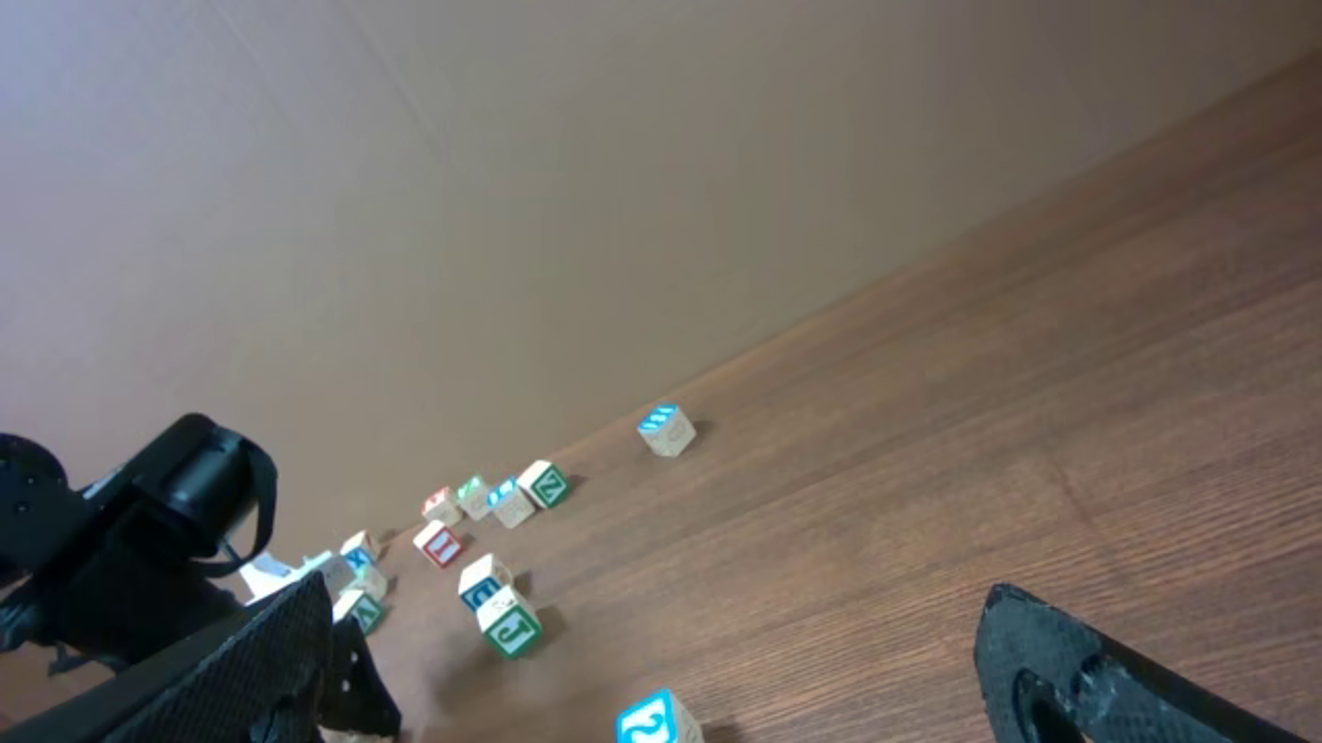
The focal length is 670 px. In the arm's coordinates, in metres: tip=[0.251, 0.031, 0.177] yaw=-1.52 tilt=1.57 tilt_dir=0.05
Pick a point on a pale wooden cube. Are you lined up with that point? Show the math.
Pale wooden cube: pixel (484, 576)
Spot straight below the gripper: below the picture
Error right in the picture ≈ -0.252 m
Error up in the picture ≈ 0.313 m
Picture right, in the arm's axes = (cos(yaw), sin(yaw)) = (cos(-1.52), sin(-1.52)) = (0.051, -0.999)
Picture up, in the arm's axes = (-sin(yaw), cos(yaw)) = (0.999, 0.051)
Move = error right * picture right + error up * picture up = -0.252 * (0.051, -0.999) + 0.313 * (0.999, 0.051) = (0.300, 0.268) m
Target = tip + move = (0.251, 0.031) + (0.300, 0.268) = (0.551, 0.299) m
Distance to move = sqrt(0.300^2 + 0.268^2) = 0.402 m
Lined up (within 0.02 m)? 0.402 >= 0.02, so no
